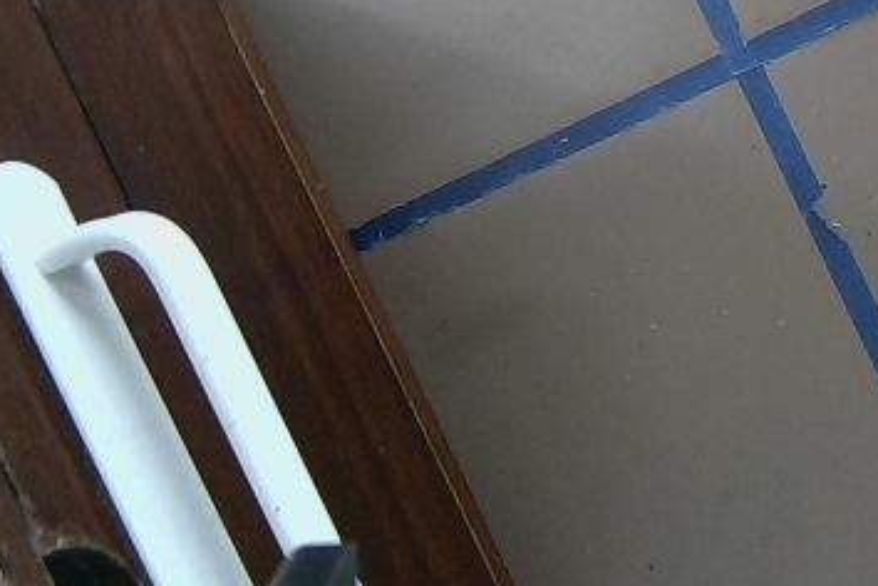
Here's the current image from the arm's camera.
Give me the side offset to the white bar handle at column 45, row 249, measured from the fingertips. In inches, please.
5.5 inches to the left
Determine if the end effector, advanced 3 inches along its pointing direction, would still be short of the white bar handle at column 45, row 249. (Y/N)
Y
